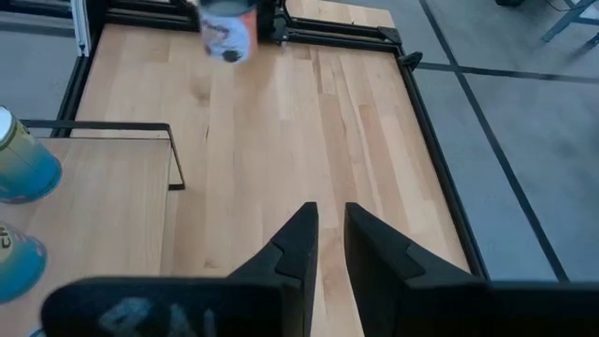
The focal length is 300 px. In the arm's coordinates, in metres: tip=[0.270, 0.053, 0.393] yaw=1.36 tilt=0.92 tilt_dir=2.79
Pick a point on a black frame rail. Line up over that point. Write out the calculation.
Black frame rail: pixel (69, 125)
Going straight down, the gripper lands at: (255, 317)
Gap right in the picture ≈ -0.241 m
Gap up in the picture ≈ 0.179 m
Picture right, in the arm's axes = (cos(yaw), sin(yaw)) = (cos(1.36), sin(1.36)) = (0.209, 0.978)
Picture up, in the arm's axes = (-sin(yaw), cos(yaw)) = (-0.978, 0.209)
Move = gap right · picture right + gap up · picture up = -0.241 · (0.209, 0.978) + 0.179 · (-0.978, 0.209) = (-0.225, -0.198) m
Goal = tip + move = (0.270, 0.053) + (-0.225, -0.198) = (0.045, -0.145) m
Length of the move = √((-0.225)² + (-0.198)²) = 0.300 m
Lined up before the move (within 0.02 m)? 0.300 ≥ 0.02, so no
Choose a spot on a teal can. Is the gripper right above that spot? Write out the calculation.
Teal can: pixel (23, 256)
Going straight down, the gripper lands at: (255, 317)
Gap right in the picture ≈ -0.223 m
Gap up in the picture ≈ 0.030 m
Picture right, in the arm's axes = (cos(yaw), sin(yaw)) = (cos(1.36), sin(1.36)) = (0.209, 0.978)
Picture up, in the arm's axes = (-sin(yaw), cos(yaw)) = (-0.978, 0.209)
Move = gap right · picture right + gap up · picture up = -0.223 · (0.209, 0.978) + 0.030 · (-0.978, 0.209) = (-0.076, -0.212) m
Goal = tip + move = (0.270, 0.053) + (-0.076, -0.212) = (0.194, -0.159) m
Length of the move = √((-0.076)² + (-0.212)²) = 0.225 m
Lined up (within 0.02 m)? 0.225 ≥ 0.02, so no
